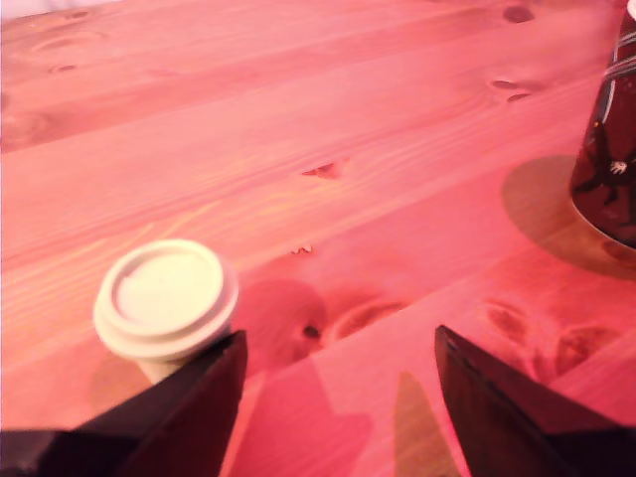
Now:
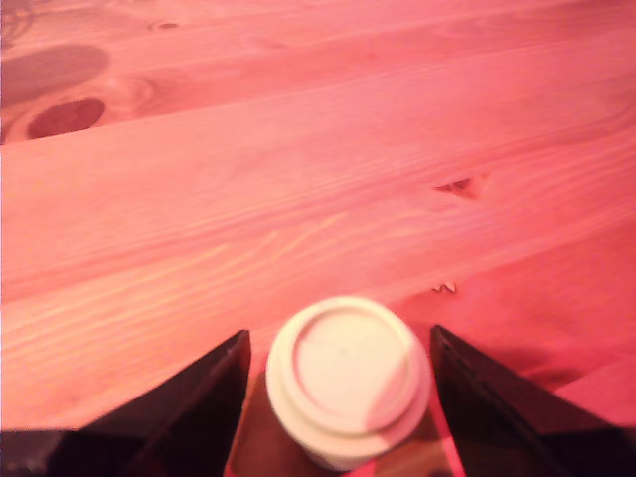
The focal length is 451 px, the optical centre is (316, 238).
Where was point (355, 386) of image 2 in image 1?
[165, 303]
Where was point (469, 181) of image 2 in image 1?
[332, 165]
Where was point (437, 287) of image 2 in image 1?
[296, 250]
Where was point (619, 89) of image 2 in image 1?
[470, 80]
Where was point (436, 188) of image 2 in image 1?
[303, 173]
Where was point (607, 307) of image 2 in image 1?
[441, 248]
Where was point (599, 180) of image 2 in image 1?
[444, 152]
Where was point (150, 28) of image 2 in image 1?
[50, 71]
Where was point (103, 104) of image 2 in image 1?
[1, 138]
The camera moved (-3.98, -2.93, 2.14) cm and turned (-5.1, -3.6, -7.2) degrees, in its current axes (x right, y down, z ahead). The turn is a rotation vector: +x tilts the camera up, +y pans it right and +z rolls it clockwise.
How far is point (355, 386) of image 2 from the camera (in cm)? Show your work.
In image 1: (165, 303)
Lens distortion: small
Without the rotation = (165, 303) rotated by (5.1, 3.6, 7.2) degrees = (193, 245)
Shift in x = 193 - 355 = -162 px
Pixels from centre = 193 - 316 = -123 px
Depth = (focal length · move right - pixels from centre · move ahead) / shift = (451 · (-3.98) - (-123) · 2.14) / (-162) = (-1794.98 - (-263.22)) / (-162) = -1531.76 / (-162) = 9.5 cm
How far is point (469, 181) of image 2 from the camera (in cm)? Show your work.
In image 1: (332, 165)
Lens distortion: small
Without the rotation = (332, 165) rotated by (5.1, 3.6, 7.2) degrees = (373, 127)
Shift in x = 373 - 469 = -96 px
Pixels from centre = 373 - 316 = 57 px
Depth = (focal length · move right - pixels from centre · move ahead) / shift = (451 · (-3.98) - 57 · 2.14) / (-96) = (-1794.98 - 121.98) / (-96) = -1916.96 / (-96) = 20.0 cm
